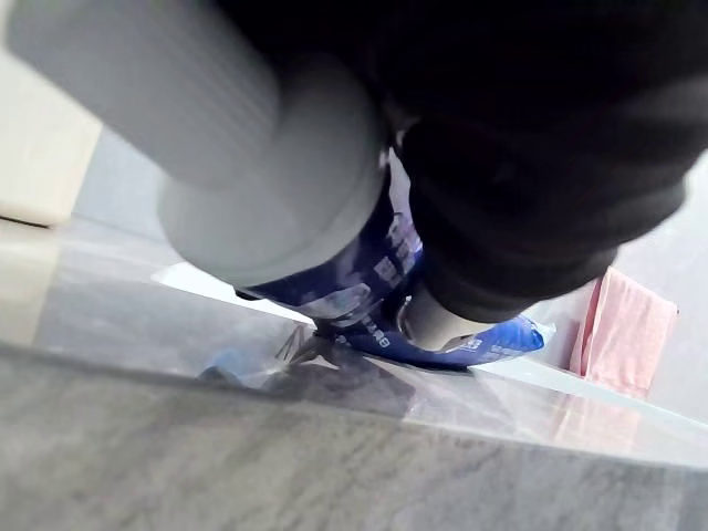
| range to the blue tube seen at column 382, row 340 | 0.113 meters |
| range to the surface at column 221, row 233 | 0.063 meters |
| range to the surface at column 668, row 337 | 0.802 meters |
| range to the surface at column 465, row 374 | 0.127 meters |
